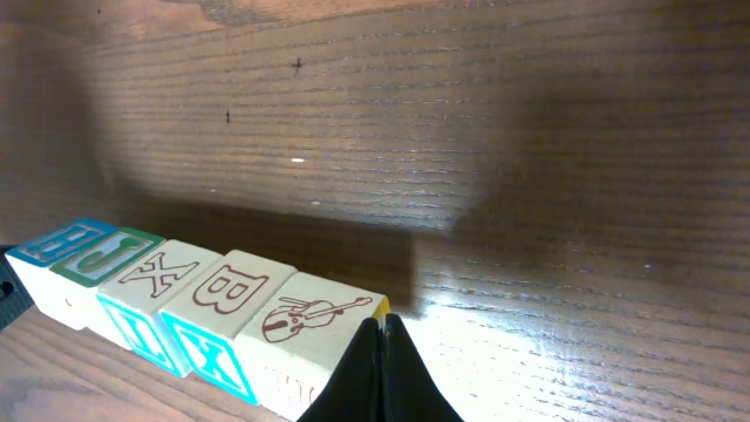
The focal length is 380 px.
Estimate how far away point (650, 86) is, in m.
0.101
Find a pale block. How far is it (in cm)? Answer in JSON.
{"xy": [215, 306], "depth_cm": 11.2}
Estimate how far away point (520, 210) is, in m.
0.116
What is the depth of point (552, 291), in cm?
11.4
